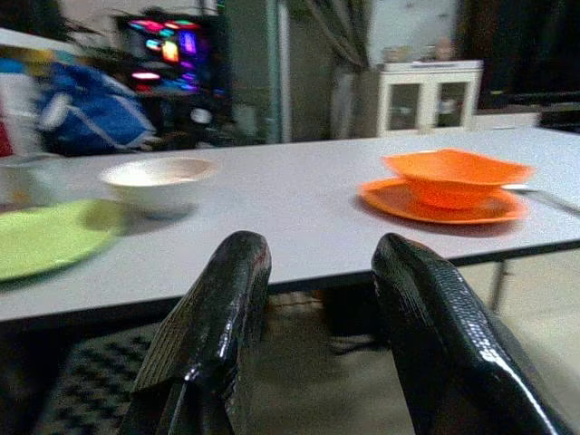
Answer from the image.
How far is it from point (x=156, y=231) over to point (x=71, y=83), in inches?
29.0 in
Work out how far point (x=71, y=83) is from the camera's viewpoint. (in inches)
38.1 in
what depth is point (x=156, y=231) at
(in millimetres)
476 mm
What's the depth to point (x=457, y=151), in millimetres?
610 mm
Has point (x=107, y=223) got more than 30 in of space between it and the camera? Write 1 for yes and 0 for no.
0
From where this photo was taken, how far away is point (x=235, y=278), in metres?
0.073 m
